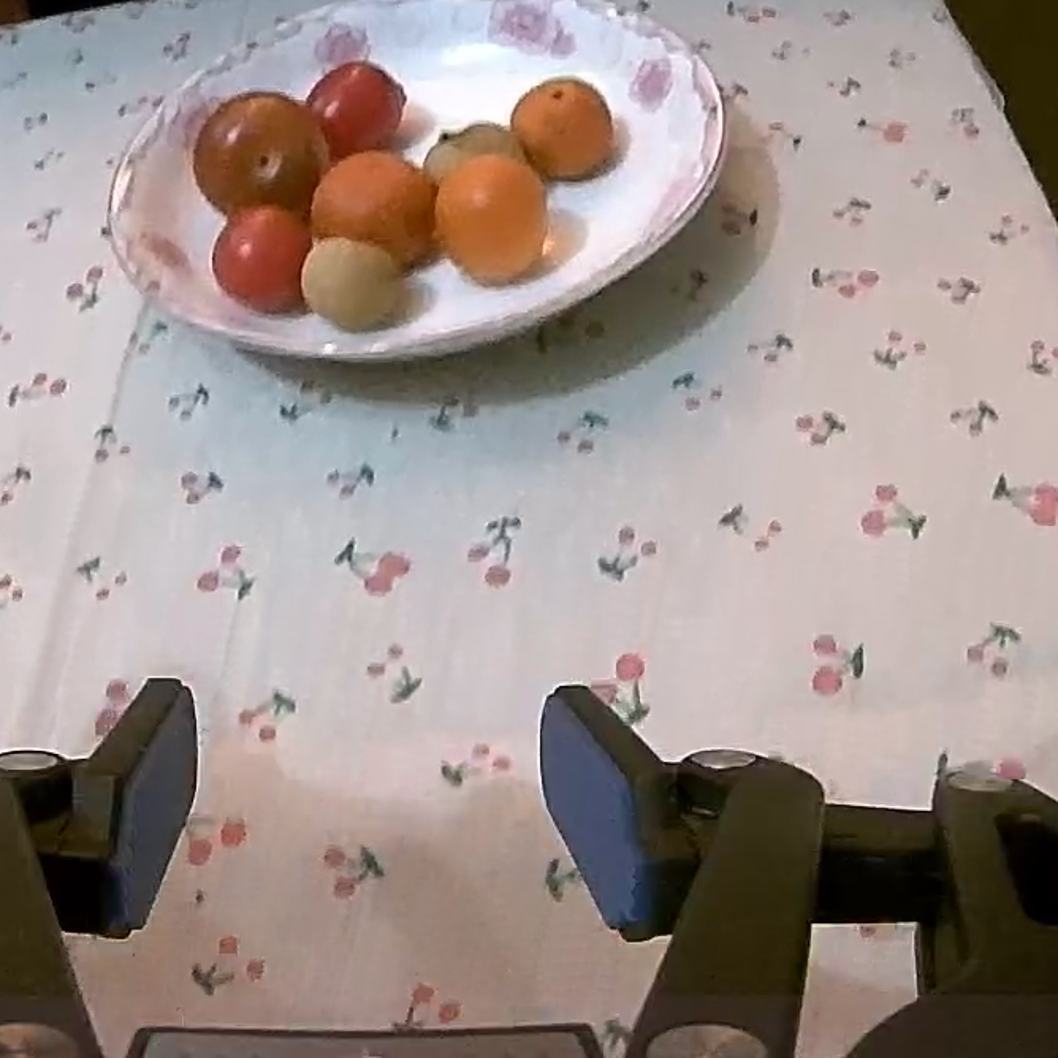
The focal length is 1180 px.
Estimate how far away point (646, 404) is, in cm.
28.8
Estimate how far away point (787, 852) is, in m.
0.079
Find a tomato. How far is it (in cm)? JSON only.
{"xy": [358, 106], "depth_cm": 35.6}
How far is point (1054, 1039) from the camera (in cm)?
5.1
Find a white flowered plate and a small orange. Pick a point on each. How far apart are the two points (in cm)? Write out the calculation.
White flowered plate: at (463, 49), depth ≈ 38.8 cm
Small orange: at (490, 214), depth ≈ 30.3 cm
Difference across the image ≈ 7.3 cm
Depth difference = 38.8 - 30.3 = 8.5 cm
Total distance = sqrt(difference across the image^2 + depth difference^2) = sqrt(7.3^2 + 8.5^2) = 11.2 cm
